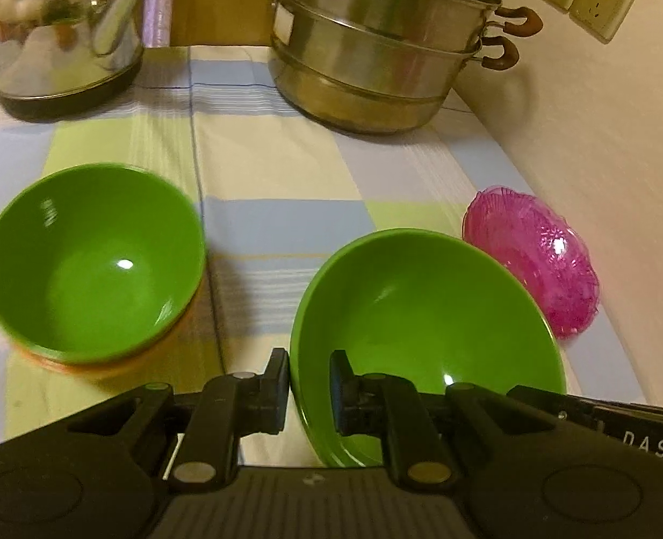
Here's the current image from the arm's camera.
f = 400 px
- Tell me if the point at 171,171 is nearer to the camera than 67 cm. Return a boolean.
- True
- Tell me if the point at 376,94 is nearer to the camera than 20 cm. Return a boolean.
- False
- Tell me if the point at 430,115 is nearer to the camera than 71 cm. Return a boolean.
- True
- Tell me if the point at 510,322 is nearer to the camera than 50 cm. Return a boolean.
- True
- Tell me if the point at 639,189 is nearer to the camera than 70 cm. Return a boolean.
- True
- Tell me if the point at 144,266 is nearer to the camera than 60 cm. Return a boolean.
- True
